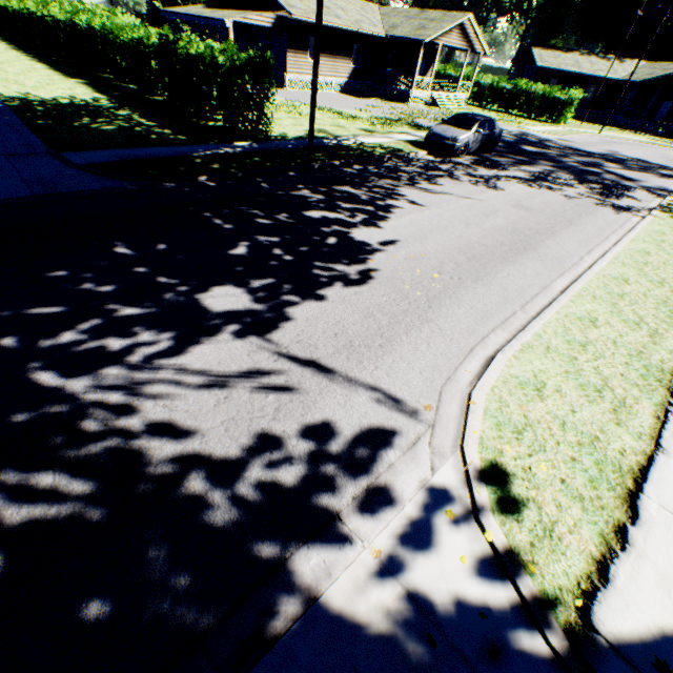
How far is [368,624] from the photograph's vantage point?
2604 mm

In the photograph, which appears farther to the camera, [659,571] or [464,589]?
[659,571]

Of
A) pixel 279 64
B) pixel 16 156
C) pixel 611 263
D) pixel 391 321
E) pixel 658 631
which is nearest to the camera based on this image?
pixel 658 631

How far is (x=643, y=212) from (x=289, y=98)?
2255cm

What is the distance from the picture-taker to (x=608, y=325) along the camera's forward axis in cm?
622

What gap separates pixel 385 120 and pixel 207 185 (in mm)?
17312

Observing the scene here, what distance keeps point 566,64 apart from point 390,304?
185ft

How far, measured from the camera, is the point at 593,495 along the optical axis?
3.59 m

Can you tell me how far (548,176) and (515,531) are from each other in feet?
57.5

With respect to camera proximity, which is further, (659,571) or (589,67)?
(589,67)

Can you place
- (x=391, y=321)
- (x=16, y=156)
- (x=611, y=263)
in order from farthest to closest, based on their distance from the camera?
(x=16, y=156), (x=611, y=263), (x=391, y=321)

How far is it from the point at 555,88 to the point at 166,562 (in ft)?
156

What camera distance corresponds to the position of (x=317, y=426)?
3893 millimetres

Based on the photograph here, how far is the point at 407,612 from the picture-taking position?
8.81ft

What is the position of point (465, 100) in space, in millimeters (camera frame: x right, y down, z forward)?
(13745, -25190, 35906)

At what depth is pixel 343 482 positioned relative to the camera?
3436 millimetres

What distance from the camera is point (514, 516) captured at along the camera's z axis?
10.9 feet

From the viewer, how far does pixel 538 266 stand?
8.05 metres

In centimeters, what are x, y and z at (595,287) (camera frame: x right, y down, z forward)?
(565, -107, 733)

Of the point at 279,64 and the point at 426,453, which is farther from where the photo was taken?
the point at 279,64

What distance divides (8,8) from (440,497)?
169 ft

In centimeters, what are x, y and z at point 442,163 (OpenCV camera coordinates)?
(467, -765, 1488)

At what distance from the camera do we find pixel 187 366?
4316mm
